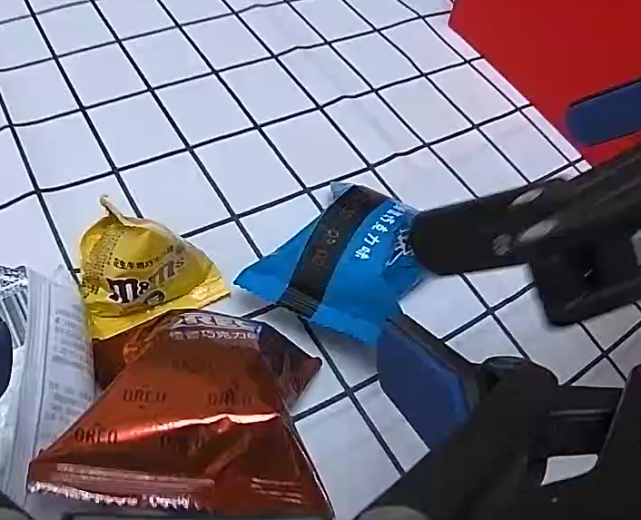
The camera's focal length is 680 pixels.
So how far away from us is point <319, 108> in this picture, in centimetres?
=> 34.9 centimetres
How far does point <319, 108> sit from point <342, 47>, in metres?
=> 0.060 metres
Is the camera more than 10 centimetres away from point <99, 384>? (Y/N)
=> Y
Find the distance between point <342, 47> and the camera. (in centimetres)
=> 38.5 centimetres
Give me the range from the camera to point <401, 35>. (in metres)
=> 0.404 metres
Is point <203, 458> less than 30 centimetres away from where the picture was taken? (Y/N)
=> Y
